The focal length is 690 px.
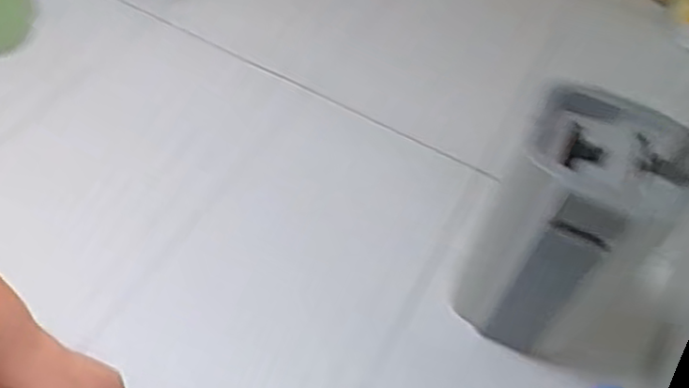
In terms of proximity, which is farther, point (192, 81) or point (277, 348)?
point (192, 81)

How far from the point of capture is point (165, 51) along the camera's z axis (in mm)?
1472

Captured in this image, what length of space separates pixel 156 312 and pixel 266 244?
0.783 ft

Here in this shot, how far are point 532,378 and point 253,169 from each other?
0.672 meters

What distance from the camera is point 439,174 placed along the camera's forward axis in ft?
4.292

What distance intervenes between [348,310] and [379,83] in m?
0.927

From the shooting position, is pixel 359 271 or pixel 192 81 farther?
pixel 192 81

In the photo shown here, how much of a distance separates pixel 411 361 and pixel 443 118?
2.955ft

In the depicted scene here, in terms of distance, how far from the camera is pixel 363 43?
78.73 inches

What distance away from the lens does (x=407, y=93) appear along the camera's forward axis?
194.3cm

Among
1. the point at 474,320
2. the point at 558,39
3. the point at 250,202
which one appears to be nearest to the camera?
the point at 474,320

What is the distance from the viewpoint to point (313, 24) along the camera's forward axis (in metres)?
2.054

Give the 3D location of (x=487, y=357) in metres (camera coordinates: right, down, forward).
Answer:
(0.222, 0.254, 1.086)

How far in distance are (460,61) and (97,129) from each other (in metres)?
0.934

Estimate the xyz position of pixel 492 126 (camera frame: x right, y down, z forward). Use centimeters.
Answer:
(37.6, -17.2, 178.6)

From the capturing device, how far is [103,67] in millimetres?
1468

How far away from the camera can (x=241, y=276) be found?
4.262 ft

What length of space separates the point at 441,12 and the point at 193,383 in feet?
3.685

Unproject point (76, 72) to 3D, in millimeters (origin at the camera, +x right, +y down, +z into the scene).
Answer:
(-571, -258, 1459)

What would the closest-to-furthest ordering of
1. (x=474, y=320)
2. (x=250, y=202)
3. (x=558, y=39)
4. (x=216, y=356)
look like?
(x=474, y=320) → (x=216, y=356) → (x=250, y=202) → (x=558, y=39)

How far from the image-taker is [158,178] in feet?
4.555

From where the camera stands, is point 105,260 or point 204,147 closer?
point 105,260

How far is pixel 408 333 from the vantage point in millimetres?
1173
